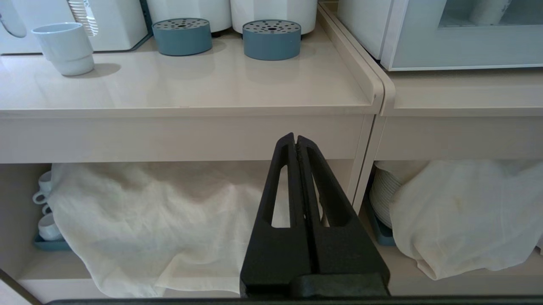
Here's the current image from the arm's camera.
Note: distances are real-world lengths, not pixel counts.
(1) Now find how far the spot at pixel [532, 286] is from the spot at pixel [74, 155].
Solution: 114.4 cm
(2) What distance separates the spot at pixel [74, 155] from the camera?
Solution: 44.4 cm
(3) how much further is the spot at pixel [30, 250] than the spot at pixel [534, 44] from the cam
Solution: 29.9 cm
